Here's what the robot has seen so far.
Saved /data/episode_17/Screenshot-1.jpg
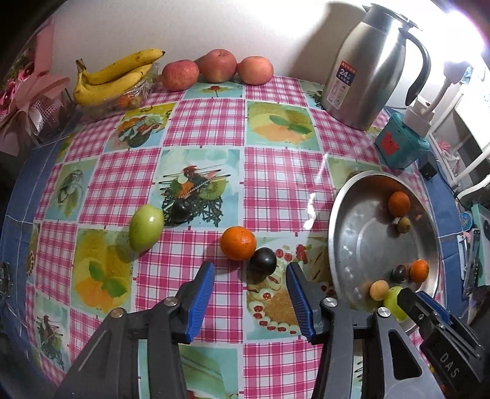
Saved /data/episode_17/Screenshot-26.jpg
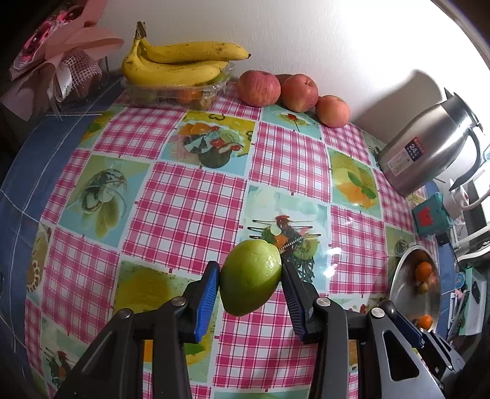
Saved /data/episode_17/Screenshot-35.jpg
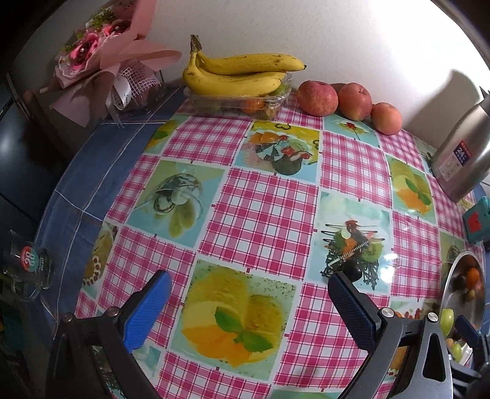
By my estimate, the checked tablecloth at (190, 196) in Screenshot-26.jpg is 21 centimeters from the camera.
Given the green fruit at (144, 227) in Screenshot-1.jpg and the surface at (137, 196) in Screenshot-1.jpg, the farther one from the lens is the surface at (137, 196) in Screenshot-1.jpg.
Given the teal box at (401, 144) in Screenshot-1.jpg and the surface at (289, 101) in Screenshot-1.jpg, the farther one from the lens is the surface at (289, 101) in Screenshot-1.jpg.
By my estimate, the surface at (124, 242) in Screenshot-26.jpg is 18 centimeters from the camera.
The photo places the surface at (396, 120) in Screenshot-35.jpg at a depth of 25 centimeters.
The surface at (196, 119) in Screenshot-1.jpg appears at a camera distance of 27 centimeters.
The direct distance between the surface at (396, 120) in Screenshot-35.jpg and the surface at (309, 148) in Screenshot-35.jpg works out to 22 centimeters.
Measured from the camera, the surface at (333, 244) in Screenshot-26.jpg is 23 centimeters away.
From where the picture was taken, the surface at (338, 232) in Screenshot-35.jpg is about 21 centimeters away.
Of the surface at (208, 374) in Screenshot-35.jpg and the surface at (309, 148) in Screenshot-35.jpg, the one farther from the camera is the surface at (309, 148) in Screenshot-35.jpg.
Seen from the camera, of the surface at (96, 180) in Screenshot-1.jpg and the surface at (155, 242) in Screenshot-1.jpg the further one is the surface at (96, 180) in Screenshot-1.jpg.
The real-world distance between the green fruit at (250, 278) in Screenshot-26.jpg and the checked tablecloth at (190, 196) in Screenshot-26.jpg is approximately 14 centimeters.
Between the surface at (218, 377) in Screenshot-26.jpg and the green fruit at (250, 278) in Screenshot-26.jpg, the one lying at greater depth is the surface at (218, 377) in Screenshot-26.jpg.
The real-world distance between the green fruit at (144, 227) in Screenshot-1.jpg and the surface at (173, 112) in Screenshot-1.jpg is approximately 22 centimeters.
